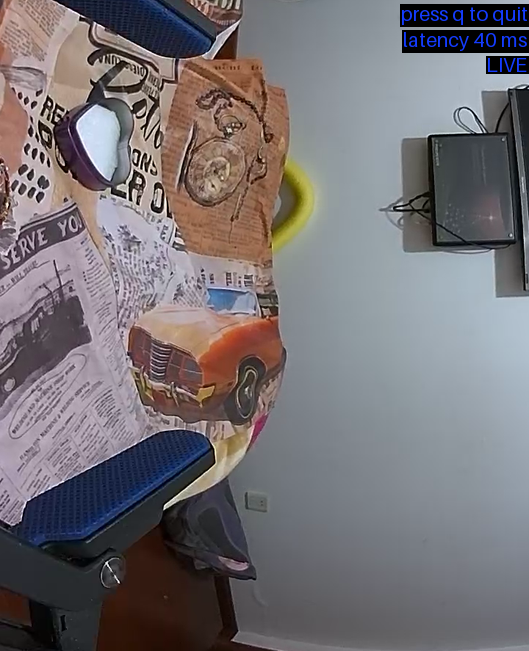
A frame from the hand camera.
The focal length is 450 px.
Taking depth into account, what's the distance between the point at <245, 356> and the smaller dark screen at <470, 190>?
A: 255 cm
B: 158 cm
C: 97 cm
C

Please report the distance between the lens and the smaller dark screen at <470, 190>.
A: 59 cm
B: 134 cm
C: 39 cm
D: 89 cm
B

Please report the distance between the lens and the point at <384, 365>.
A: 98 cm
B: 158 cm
B

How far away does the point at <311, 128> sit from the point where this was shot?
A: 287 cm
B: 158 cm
B

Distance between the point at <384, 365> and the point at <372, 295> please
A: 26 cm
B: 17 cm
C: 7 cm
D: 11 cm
A

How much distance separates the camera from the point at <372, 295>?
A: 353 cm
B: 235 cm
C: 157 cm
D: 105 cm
C

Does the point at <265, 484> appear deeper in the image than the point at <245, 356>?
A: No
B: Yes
B

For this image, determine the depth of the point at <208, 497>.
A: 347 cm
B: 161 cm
B

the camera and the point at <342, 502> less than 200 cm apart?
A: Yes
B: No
A

